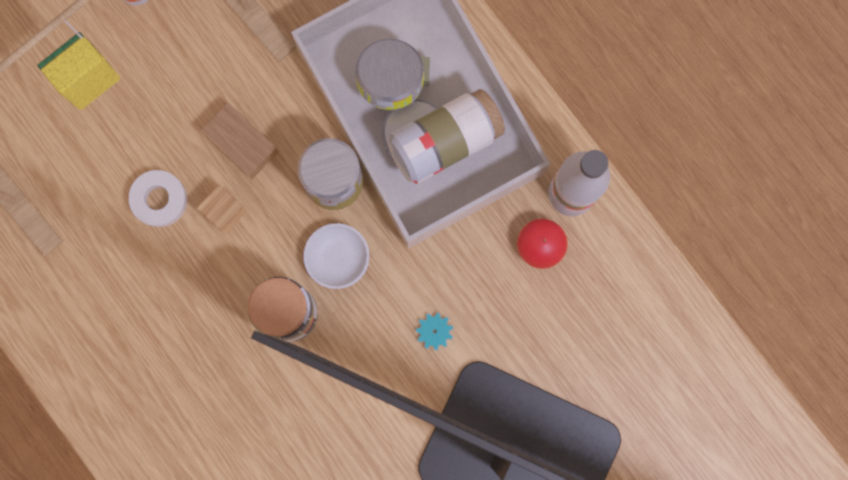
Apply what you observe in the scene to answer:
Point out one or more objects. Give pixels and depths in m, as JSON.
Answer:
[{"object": "block", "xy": [240, 141], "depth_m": 1.679}, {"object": "gear", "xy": [429, 333], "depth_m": 1.676}]

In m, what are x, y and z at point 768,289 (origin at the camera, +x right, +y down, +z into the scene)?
(0.649, 0.093, 2.504)

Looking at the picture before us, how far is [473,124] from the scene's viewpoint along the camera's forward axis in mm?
1609

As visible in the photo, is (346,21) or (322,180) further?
(346,21)

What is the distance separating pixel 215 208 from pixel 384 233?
8.49 inches

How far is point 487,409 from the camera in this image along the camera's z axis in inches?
65.51

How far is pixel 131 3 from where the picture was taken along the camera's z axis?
172.3cm

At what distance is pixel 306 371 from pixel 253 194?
0.236 m

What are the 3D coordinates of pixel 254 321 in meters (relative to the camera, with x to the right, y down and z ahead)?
(-0.197, 0.095, 1.541)

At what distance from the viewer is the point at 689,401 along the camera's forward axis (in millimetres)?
1675

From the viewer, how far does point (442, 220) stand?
1.625 metres

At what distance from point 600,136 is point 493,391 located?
3.230ft

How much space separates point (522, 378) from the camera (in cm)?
167.8

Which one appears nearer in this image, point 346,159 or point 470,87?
point 346,159

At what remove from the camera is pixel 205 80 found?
5.643 feet

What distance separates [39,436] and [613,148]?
1206 millimetres

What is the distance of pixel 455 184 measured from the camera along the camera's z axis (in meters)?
1.703

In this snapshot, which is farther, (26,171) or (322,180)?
(26,171)
